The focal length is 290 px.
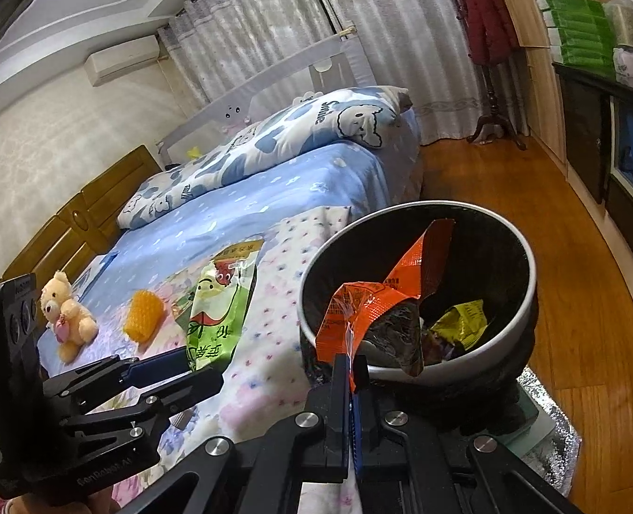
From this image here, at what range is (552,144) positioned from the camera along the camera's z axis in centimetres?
113.5

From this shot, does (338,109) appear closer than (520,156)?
Yes

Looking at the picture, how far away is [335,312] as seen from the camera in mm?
137

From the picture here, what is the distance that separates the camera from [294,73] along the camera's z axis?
1456mm

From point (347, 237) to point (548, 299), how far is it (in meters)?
0.81

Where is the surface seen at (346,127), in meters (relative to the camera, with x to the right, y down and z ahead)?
(0.085, -0.406, 0.835)

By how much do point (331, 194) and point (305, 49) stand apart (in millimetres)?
1243

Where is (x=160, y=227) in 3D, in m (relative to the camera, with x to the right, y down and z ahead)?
(-0.806, -0.168, 1.337)

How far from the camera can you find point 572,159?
2.885 feet

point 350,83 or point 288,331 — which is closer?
point 288,331

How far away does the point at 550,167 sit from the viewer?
120.1 cm

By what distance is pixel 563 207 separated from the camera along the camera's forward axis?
3.102ft

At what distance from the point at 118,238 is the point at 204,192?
117.9cm

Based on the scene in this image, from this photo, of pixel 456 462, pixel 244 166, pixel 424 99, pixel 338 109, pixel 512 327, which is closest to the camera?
pixel 456 462

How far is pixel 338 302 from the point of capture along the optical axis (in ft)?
0.44

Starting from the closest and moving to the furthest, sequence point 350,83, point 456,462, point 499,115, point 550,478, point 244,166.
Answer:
point 456,462, point 550,478, point 244,166, point 350,83, point 499,115

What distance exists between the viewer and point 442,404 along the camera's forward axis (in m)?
0.14

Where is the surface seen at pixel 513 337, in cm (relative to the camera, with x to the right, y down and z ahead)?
(12.2, 4.8, 14.4)

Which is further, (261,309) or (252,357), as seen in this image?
(261,309)

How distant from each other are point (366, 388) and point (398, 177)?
0.98m

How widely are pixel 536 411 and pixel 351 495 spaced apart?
285 millimetres

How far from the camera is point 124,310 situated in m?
0.57

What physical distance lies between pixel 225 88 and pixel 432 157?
6.624 feet
